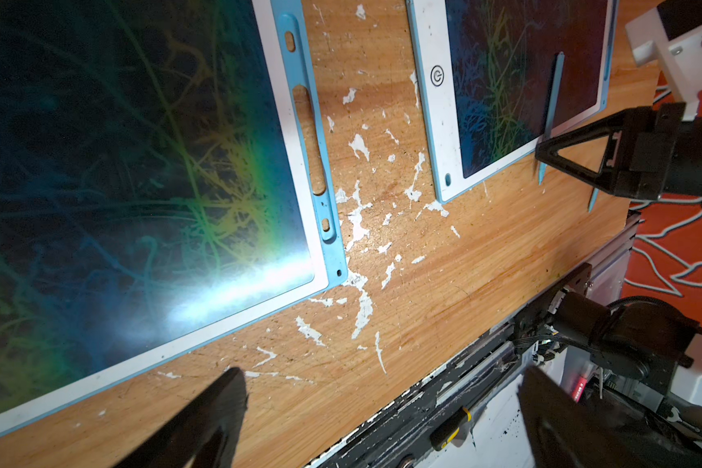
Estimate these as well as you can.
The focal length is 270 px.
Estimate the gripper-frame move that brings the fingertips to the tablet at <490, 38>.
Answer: Roughly 8.8 cm right, 11.6 cm up and 19.6 cm forward.
